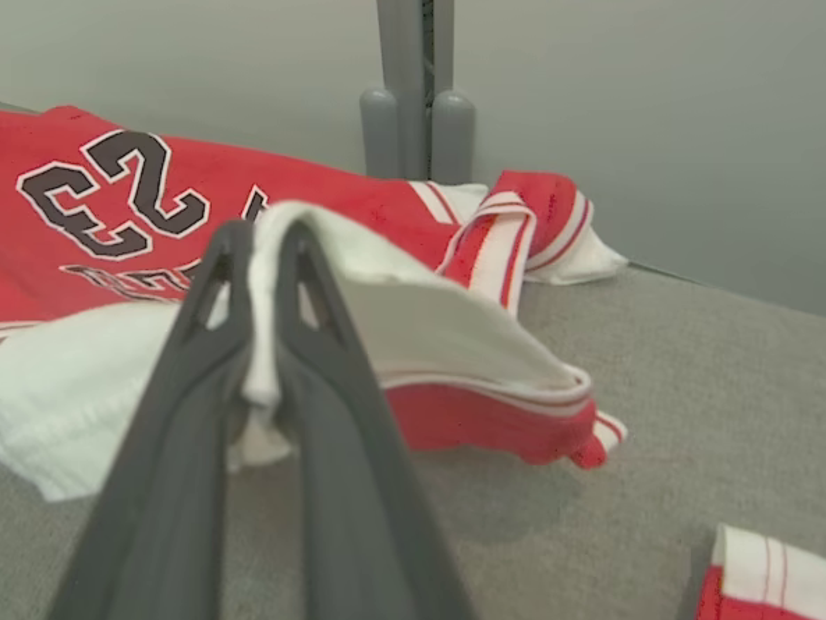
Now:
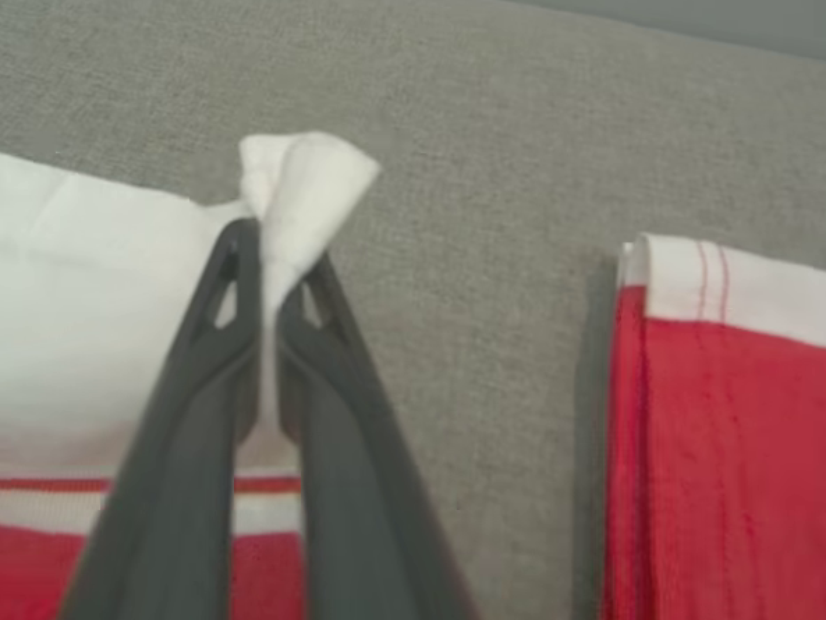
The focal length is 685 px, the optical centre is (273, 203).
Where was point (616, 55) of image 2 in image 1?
[737, 343]
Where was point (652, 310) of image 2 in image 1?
[726, 589]
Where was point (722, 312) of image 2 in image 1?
[782, 599]
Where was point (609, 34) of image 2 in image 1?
[732, 321]
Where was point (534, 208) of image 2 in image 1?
[651, 480]
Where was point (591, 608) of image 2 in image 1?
out of view
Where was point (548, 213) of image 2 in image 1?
[662, 486]
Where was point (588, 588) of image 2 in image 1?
out of view
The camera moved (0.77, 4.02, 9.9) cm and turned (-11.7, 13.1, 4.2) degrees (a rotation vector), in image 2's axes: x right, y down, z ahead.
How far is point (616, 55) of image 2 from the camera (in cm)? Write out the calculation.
Same point in image 1: (737, 343)
Lens distortion: small
Corrected for the turn = (737, 343) rotated by (11.7, -13.1, -4.2) degrees = (534, 169)
Disparity in y = 169 − 55 = 114 px
Pixels from centre = 169 − 203 = -34 px
Depth = (focal length × move down − pixels from centre × move ahead) / disparity = (685 × 4.02 − (-34) × 9.9) / 114 = (2753.7 − (-336.6)) / 114 = 3090.3 / 114 = 27.1 cm
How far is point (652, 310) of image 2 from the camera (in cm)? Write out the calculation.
Same point in image 1: (726, 589)
Lens distortion: too large to triangulate
Estimated depth ≈ 15.9 cm
